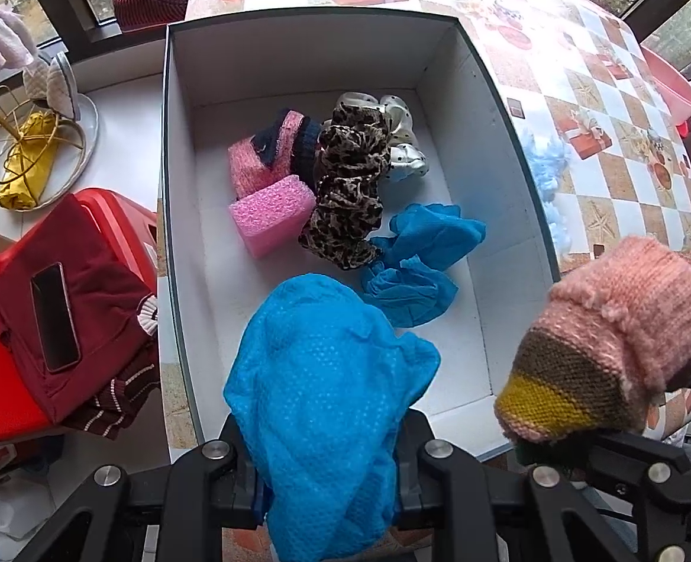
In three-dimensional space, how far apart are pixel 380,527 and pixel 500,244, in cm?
It comes to 21.5 centimetres.
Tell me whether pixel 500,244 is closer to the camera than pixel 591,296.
no
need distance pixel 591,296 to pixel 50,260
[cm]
63.4 centimetres or so.
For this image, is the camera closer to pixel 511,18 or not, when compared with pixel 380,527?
no
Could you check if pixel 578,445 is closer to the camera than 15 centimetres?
yes
